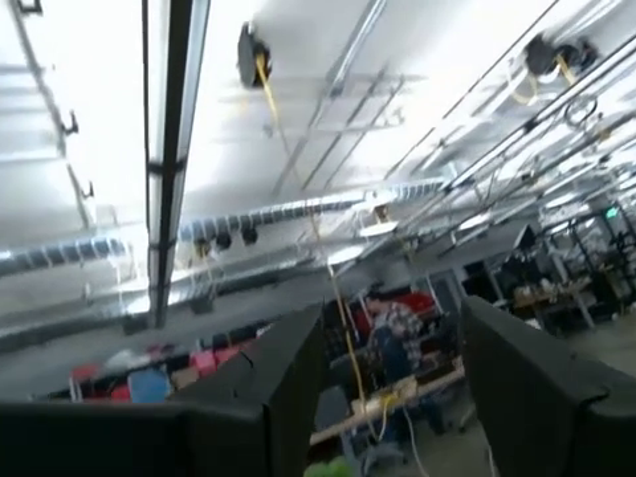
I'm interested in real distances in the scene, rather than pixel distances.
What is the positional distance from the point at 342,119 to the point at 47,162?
2.104m

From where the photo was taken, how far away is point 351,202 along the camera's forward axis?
14.889 ft

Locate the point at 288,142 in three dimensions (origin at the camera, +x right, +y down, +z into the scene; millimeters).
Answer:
(-241, -804, 3620)

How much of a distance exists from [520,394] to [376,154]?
424.3cm

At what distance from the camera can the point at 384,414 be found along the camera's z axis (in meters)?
2.349

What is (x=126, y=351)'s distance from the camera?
183.31 inches

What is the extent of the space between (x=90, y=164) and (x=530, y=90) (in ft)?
11.779

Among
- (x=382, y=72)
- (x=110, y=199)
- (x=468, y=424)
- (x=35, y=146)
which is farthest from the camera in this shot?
(x=468, y=424)

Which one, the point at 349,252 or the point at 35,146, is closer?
the point at 35,146

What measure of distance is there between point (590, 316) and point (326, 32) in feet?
14.883

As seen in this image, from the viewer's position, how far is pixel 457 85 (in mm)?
3464

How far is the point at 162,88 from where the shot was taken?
173.4cm

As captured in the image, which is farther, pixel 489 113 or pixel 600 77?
pixel 489 113

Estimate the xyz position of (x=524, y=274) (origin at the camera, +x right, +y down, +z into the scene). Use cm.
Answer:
(255.1, 45.0, 512.0)

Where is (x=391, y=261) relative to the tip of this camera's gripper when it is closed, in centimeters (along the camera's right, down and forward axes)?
(91.0, 27.0, 520.9)

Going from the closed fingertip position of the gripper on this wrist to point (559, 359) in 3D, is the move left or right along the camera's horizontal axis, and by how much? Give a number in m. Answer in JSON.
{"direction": "right", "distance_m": 0.022}

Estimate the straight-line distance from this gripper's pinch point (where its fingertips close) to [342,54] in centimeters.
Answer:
300.2

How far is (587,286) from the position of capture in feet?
16.412

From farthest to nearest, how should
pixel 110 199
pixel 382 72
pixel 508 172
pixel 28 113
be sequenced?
pixel 508 172 → pixel 110 199 → pixel 382 72 → pixel 28 113

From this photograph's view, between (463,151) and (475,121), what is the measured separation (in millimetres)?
574

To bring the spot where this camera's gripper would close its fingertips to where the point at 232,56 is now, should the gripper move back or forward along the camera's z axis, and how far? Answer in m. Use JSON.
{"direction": "forward", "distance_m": 2.528}

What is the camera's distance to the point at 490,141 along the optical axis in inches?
177.38

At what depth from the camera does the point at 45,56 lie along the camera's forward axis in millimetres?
2211

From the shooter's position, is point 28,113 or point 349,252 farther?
point 349,252

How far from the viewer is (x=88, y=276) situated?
415.9 cm

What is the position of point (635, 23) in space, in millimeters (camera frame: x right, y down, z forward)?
(2537, -1724, 3234)

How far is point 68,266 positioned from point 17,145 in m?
1.507
